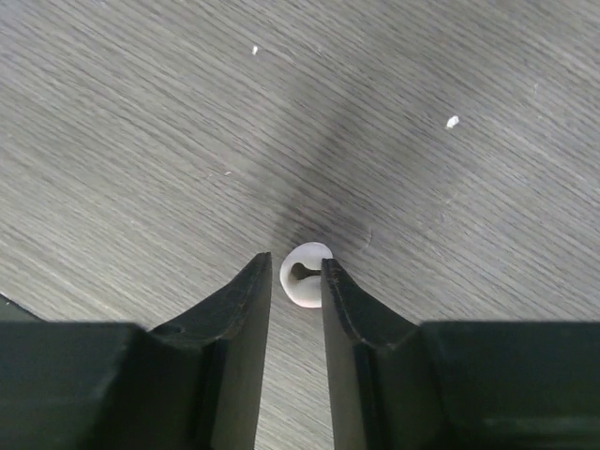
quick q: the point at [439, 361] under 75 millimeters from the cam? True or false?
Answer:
True
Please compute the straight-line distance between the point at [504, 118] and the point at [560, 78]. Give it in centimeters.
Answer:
The distance is about 2 centimeters.
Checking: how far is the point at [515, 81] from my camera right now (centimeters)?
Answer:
It's roughly 13 centimeters from the lens.
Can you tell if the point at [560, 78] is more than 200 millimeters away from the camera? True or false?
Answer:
False
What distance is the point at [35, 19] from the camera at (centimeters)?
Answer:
The camera is 15 centimeters from the point at [35, 19].
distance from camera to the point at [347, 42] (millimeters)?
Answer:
Around 135 millimeters.
